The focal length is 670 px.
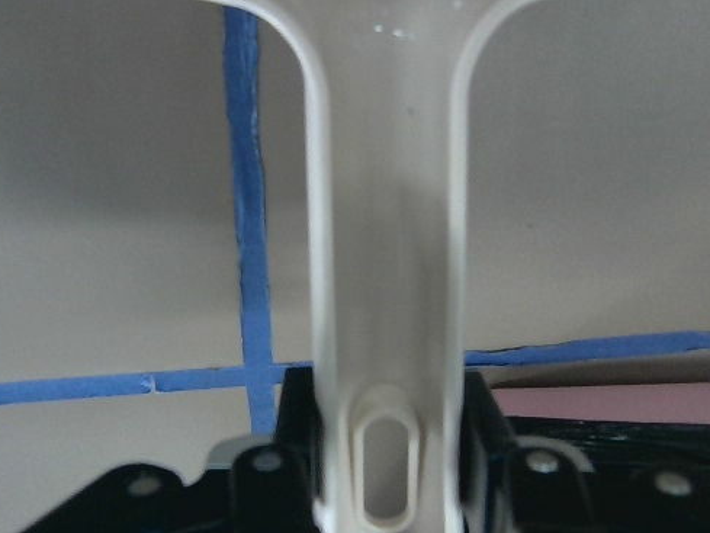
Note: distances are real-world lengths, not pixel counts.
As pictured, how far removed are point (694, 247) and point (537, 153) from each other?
73 millimetres

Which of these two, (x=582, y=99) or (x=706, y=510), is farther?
(x=582, y=99)

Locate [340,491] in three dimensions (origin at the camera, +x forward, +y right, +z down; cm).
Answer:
(15.0, -0.3, 5.0)

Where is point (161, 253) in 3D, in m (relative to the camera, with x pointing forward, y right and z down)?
(0.216, -0.063, -0.004)

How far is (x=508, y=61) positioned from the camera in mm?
206

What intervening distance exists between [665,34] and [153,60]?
0.510ft

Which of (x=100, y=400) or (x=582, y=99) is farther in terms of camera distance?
(x=100, y=400)

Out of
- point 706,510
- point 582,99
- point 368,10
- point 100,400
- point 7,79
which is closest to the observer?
point 706,510

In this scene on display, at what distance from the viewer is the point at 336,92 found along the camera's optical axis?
14.2cm

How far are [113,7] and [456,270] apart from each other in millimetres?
121

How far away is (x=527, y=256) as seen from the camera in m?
0.235

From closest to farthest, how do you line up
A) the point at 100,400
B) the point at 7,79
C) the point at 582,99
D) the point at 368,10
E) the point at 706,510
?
the point at 706,510 < the point at 368,10 < the point at 7,79 < the point at 582,99 < the point at 100,400

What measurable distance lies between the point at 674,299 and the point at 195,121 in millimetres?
182

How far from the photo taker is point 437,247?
0.484ft

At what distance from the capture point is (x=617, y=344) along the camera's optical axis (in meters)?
0.257

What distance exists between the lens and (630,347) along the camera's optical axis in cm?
25.9

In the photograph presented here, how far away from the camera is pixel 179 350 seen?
23.2 centimetres

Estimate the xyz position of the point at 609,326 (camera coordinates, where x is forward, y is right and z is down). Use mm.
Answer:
(252, 94, 22)

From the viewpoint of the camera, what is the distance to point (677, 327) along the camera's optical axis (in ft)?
0.844

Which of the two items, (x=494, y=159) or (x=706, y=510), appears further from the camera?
(x=494, y=159)

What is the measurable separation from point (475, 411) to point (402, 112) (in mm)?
64

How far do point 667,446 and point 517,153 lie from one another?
11.6 centimetres

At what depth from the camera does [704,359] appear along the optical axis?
0.873ft
